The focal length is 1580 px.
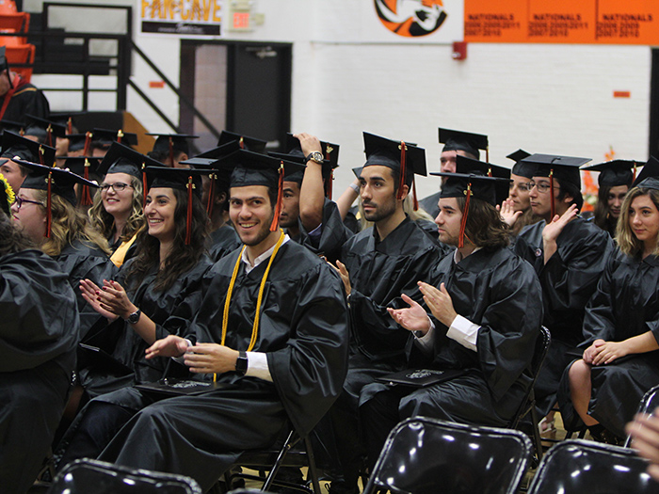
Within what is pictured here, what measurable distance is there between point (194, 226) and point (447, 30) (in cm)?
1166

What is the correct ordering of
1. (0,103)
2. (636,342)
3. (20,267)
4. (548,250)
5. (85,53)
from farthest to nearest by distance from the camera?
(85,53) > (0,103) > (548,250) > (636,342) > (20,267)

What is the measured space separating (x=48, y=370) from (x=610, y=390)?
275cm

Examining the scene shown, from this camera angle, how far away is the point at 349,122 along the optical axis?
2061 centimetres

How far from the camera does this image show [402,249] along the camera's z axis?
871cm

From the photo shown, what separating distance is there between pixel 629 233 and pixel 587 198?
8.72 meters

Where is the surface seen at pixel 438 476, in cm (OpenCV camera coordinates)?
(35, 74, 511)

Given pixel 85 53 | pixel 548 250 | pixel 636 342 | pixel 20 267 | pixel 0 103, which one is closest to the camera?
pixel 20 267

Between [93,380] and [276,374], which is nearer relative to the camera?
[276,374]

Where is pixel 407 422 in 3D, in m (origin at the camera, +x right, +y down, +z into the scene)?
(0.26, 0.60, 5.37)

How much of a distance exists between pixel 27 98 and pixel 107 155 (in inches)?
289

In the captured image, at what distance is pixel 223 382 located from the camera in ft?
22.8

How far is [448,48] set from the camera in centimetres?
1964

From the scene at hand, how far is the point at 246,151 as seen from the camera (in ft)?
23.3

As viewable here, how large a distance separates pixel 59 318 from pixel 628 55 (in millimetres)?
13321

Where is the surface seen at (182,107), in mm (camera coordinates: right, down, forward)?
(-2073, -1961, 22266)

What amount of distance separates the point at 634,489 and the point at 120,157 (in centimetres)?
643

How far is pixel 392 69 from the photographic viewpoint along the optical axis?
66.0ft

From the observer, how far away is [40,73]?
68.0ft

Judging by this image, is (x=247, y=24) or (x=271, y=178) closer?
(x=271, y=178)

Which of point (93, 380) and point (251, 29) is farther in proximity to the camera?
point (251, 29)

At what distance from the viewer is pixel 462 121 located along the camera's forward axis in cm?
1970

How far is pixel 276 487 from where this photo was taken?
7895 mm
